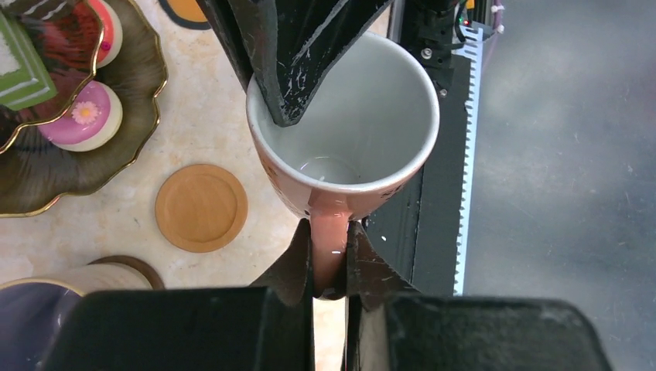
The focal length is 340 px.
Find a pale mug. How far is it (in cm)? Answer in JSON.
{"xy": [340, 160], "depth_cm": 18.5}
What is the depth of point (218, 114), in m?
0.361
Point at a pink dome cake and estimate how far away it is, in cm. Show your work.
Pixel: (85, 129)
Edge pixels: (57, 146), (117, 96)
Size in pixels = sqrt((117 - 57)^2 + (146 - 96)^2) = 78 px
Real size: about 6.7 cm
Depth = focal length * real size / size in pixels = 340 * 6.7 / 78 = 29.2 cm
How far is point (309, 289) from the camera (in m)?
0.081
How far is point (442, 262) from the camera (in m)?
0.388
